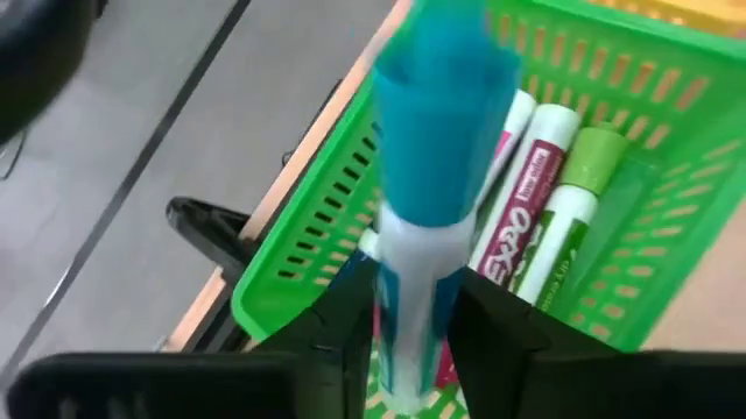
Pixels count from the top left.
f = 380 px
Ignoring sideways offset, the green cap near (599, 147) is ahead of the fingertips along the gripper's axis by 0.042 m.
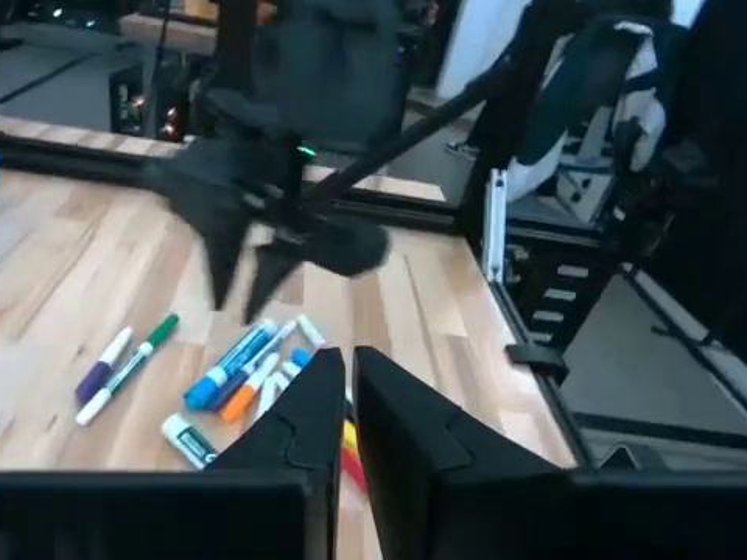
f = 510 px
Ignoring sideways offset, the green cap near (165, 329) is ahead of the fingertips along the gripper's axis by 0.317 m.
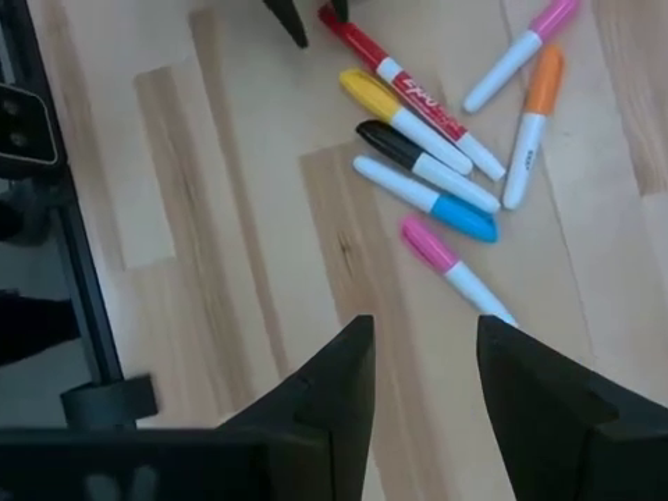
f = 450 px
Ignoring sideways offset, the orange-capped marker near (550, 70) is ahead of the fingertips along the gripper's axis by 0.160 m.
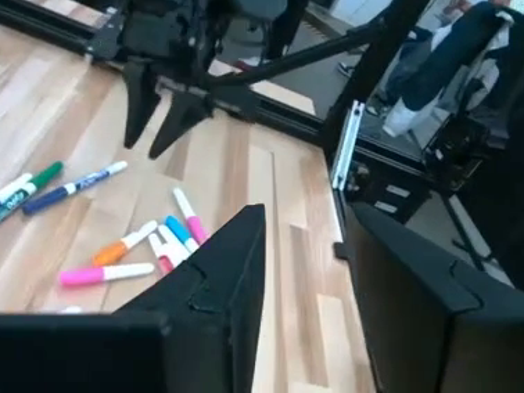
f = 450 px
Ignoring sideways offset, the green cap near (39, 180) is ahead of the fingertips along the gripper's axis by 0.320 m.
